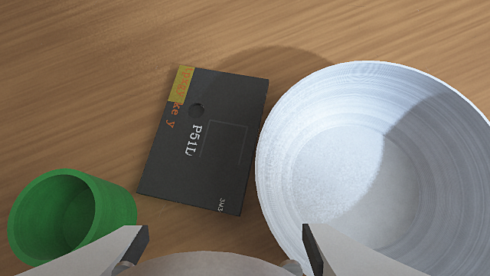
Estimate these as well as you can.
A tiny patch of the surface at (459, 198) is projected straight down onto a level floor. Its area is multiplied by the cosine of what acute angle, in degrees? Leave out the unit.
57

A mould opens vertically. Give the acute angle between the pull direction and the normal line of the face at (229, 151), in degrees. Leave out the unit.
0

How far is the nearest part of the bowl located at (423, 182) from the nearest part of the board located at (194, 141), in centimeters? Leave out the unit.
1.8

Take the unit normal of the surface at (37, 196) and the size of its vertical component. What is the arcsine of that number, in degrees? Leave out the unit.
0

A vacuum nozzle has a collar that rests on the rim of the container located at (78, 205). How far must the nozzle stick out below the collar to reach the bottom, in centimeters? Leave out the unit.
4.1

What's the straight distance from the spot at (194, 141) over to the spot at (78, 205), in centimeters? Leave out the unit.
9.5

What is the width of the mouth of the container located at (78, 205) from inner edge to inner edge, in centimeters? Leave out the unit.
4.7

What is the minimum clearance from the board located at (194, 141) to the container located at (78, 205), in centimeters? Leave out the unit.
0.6

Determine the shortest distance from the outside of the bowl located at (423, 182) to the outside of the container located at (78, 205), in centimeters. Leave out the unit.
8.9

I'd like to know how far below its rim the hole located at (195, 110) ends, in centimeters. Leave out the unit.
0.4

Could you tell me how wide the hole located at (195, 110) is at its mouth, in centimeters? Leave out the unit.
1.3

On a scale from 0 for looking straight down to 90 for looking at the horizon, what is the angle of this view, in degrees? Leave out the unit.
19

